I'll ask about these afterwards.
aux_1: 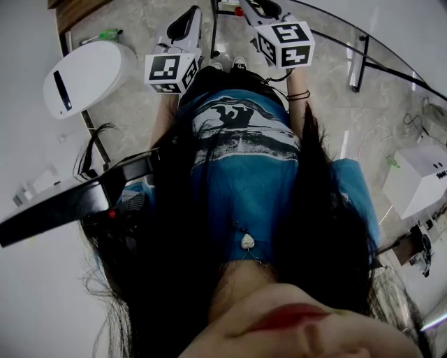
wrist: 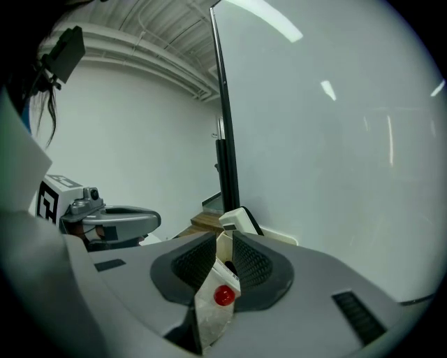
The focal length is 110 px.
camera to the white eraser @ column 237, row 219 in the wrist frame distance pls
0.143 m
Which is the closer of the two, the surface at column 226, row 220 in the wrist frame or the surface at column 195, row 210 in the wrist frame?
the surface at column 226, row 220 in the wrist frame
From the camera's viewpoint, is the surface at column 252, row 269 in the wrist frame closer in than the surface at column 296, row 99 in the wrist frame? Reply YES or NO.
YES
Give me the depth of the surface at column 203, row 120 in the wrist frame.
2.129 m
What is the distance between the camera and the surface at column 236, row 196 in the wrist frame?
0.204 m
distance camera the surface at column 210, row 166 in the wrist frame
2.310 m
